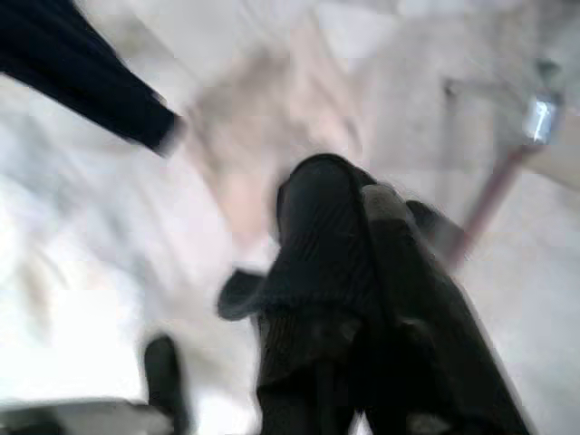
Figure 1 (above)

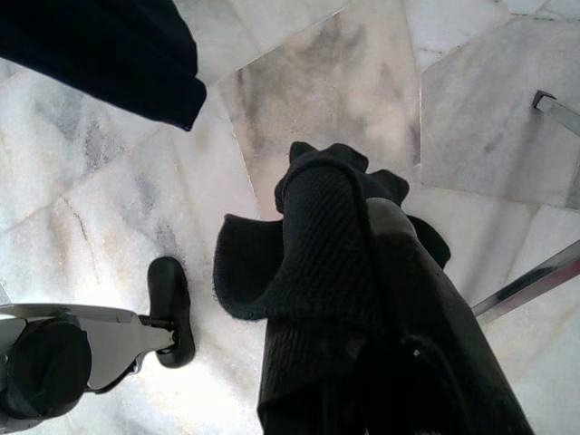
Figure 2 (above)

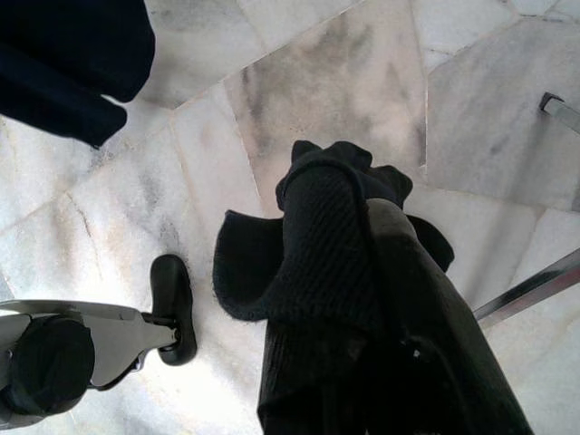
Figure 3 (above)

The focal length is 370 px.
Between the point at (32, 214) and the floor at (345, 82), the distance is 635 mm.
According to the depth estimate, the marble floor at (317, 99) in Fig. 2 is 639 mm from the camera.
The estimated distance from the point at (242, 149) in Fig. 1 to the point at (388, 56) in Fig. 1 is 348 mm.
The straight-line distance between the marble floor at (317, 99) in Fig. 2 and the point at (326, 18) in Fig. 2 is 145 mm.
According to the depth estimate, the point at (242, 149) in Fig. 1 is 700 mm from the camera.
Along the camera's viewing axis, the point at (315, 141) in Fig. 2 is 637 mm out.
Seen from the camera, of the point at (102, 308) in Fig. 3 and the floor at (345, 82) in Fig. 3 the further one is the floor at (345, 82) in Fig. 3.
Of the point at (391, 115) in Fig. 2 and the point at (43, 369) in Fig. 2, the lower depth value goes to the point at (43, 369) in Fig. 2.
